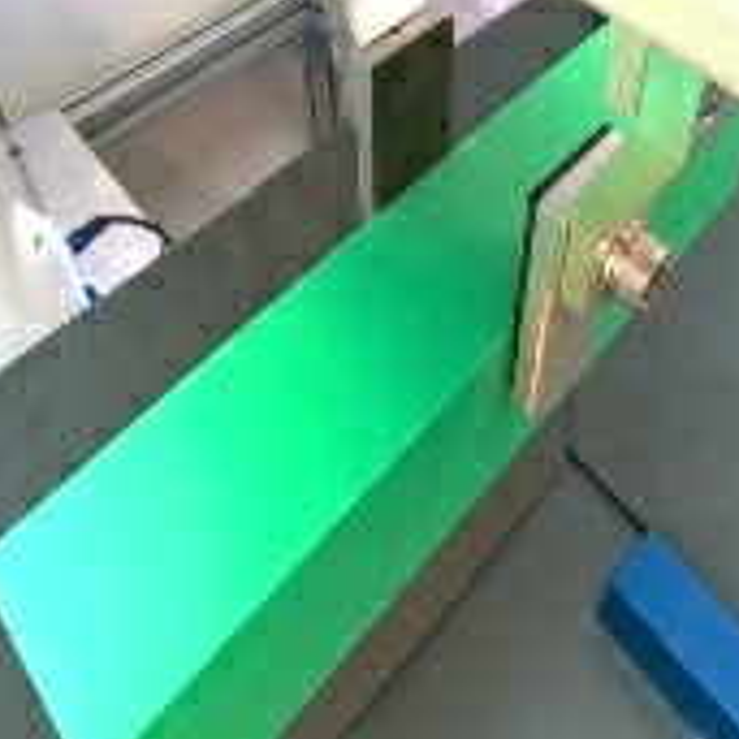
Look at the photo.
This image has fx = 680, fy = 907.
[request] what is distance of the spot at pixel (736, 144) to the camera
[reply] 0.196 m from the camera.
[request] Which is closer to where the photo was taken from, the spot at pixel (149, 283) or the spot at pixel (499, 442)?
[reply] The nearer one is the spot at pixel (499, 442).
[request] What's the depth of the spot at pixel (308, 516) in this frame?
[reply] About 0.125 m.
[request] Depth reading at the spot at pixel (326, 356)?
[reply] 0.144 m.
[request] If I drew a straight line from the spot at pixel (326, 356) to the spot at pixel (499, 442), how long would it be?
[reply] That's roughly 0.048 m.
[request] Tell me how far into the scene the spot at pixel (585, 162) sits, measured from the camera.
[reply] Roughly 0.126 m from the viewpoint.
